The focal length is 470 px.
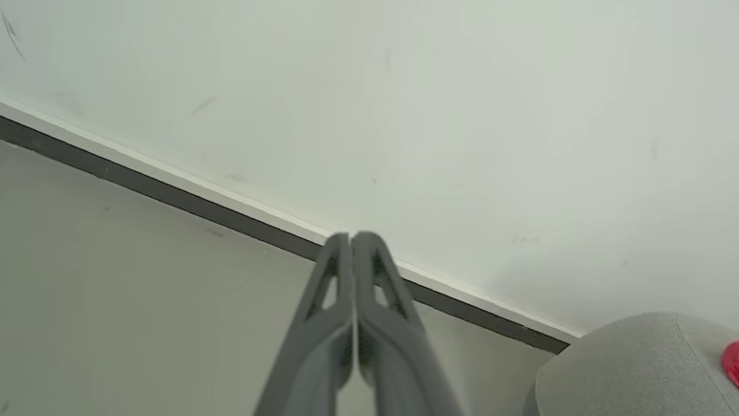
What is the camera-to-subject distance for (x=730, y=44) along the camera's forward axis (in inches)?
24.35

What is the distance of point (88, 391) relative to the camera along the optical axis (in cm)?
49.0

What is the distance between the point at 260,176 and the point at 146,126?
0.181 m

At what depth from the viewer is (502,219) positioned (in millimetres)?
782

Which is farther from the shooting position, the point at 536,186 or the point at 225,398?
the point at 536,186

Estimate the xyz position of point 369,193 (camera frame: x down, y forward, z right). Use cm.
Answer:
(-2.3, 74.5, 0.0)

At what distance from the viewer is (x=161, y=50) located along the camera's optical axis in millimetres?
600

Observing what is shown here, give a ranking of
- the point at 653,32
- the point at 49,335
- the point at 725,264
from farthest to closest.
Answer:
the point at 725,264
the point at 653,32
the point at 49,335

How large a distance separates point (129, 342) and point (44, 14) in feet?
1.426

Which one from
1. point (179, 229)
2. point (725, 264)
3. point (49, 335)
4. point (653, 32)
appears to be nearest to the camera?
point (49, 335)

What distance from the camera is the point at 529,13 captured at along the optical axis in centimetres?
59.2

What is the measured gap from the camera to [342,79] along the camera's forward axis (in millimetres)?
635

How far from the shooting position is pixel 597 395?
597 millimetres

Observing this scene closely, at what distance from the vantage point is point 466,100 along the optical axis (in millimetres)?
658

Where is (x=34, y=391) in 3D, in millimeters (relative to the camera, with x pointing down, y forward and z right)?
(195, 462, -354)

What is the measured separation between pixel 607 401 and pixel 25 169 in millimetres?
855

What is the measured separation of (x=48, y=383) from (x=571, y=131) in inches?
29.05

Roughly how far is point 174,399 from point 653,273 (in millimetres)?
819

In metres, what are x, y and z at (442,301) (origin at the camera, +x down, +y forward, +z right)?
(0.177, 0.887, 0.137)

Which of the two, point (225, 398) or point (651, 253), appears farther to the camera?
point (651, 253)

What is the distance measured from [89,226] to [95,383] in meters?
0.242

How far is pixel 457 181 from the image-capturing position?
2.416ft
